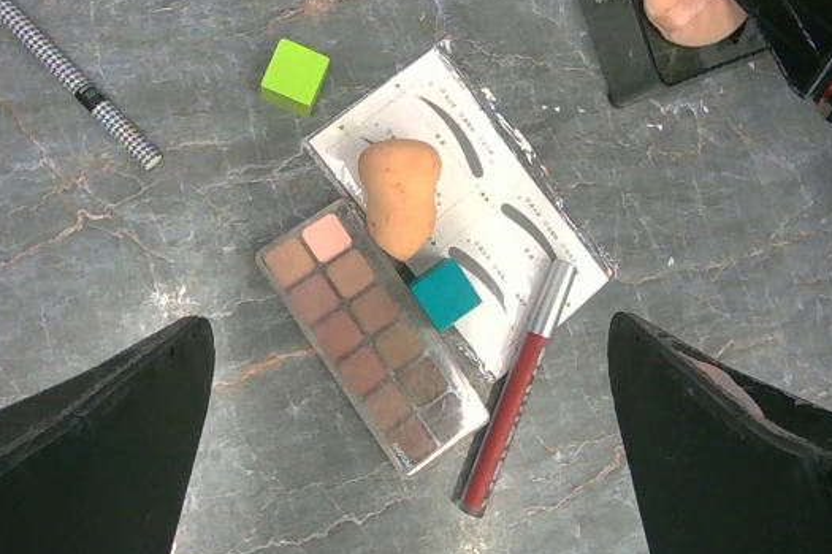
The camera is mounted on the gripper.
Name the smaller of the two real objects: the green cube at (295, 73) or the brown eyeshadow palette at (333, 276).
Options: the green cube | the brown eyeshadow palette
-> the green cube
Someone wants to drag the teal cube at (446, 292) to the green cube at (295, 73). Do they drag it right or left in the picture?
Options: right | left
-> left
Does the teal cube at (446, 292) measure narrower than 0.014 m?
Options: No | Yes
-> No
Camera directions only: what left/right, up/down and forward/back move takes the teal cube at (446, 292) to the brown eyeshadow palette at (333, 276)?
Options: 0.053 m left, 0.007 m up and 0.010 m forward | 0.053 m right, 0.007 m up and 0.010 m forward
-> 0.053 m left, 0.007 m up and 0.010 m forward
